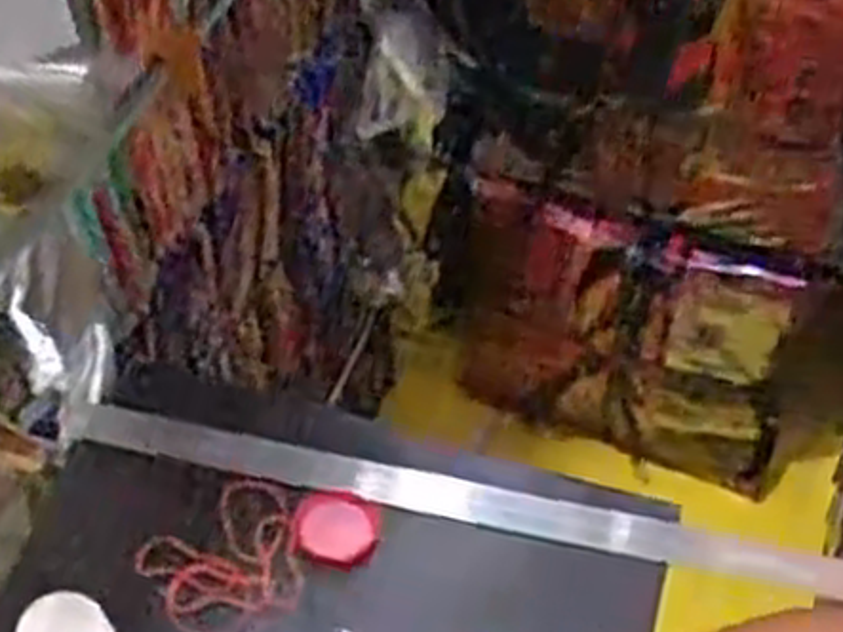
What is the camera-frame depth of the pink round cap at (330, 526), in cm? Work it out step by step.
Edge pixels: (291, 531), (380, 531)
Real size across the view ≈ 5.7 cm
Size in the image = 380 - 291 = 89 px
Focal length ≈ 1440 px
Distance = focal length × real size / size in the image = 1440 × 5.7 / 89 = 92.2 cm
